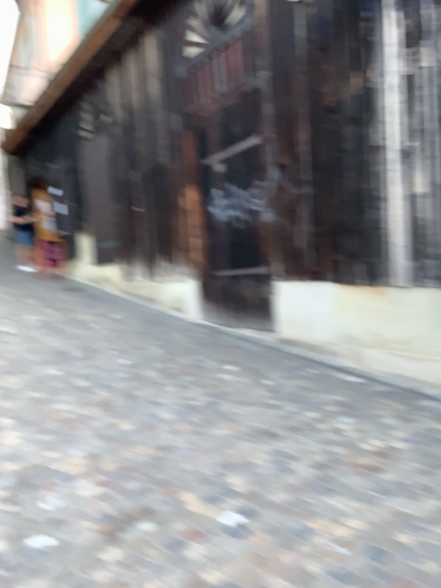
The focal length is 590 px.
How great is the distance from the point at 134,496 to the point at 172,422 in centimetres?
106

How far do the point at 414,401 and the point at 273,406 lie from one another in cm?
103

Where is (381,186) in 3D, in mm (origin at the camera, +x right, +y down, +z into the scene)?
(1320, -879, 4787)

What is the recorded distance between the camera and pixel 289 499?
2.84 meters

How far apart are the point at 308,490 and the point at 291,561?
2.06 ft

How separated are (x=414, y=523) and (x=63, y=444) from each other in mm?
2143

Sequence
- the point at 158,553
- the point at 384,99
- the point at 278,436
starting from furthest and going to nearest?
the point at 384,99 > the point at 278,436 > the point at 158,553

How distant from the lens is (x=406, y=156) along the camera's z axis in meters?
4.53

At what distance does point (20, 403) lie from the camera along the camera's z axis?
14.6 feet

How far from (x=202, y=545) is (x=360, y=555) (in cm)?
65

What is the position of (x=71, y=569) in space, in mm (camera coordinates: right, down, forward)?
(-596, 1106, 2343)

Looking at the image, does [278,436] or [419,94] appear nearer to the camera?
[278,436]

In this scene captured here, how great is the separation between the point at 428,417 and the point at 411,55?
267cm

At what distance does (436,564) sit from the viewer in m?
2.27

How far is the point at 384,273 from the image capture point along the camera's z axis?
480 cm

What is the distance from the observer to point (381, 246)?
4.81m

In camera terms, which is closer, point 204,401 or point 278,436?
point 278,436

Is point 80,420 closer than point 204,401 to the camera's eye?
Yes

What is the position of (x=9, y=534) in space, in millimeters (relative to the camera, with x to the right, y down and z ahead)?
(-945, 1077, 2621)

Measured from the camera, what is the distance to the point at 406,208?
15.0ft

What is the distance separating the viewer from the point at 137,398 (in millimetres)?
4558

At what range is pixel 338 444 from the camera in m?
3.50

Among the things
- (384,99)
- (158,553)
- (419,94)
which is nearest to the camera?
(158,553)
